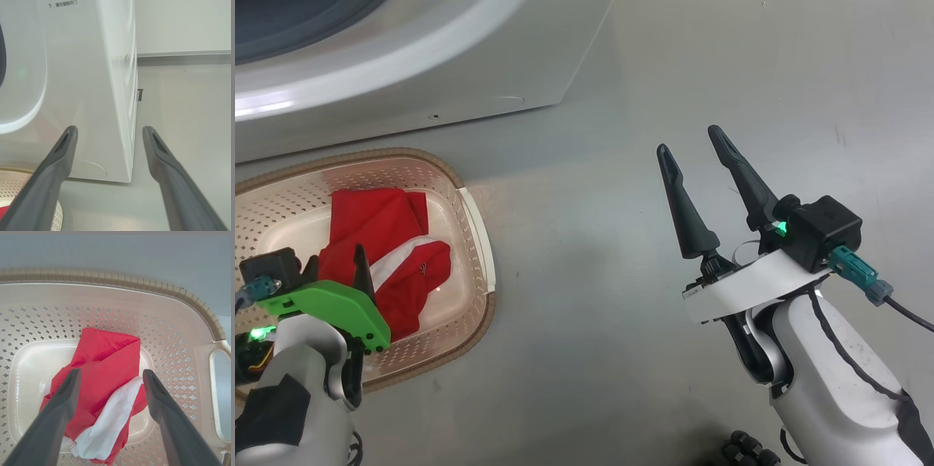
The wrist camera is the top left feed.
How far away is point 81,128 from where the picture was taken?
276mm

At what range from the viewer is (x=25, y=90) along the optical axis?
25.5 cm

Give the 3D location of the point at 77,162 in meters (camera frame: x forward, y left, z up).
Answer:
(0.366, 0.087, -0.108)

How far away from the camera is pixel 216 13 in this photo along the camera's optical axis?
650mm

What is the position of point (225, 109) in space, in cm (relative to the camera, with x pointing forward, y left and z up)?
(58.5, -37.1, 1.9)

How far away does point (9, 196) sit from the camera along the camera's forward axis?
39.9 cm

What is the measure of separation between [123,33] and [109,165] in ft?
0.851

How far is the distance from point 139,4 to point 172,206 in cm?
75.7

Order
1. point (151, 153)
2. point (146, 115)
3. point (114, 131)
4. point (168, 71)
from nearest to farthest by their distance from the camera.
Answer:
point (151, 153) < point (114, 131) < point (146, 115) < point (168, 71)

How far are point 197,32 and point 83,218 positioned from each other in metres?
0.778

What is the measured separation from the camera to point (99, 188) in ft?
1.411

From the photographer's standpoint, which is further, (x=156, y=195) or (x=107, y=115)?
(x=156, y=195)

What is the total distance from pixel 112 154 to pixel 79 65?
186mm

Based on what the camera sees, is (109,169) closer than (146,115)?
Yes

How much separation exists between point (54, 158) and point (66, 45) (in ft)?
0.475

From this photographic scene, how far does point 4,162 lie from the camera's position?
0.407m

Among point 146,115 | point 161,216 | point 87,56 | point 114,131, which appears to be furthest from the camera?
point 146,115

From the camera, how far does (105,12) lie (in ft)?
0.548

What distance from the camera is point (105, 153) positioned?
325 mm

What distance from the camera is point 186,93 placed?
68.0 cm

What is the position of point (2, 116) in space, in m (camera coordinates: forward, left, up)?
(0.300, 0.217, -0.001)

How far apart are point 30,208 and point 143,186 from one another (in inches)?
16.09

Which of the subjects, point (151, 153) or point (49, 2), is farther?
point (49, 2)
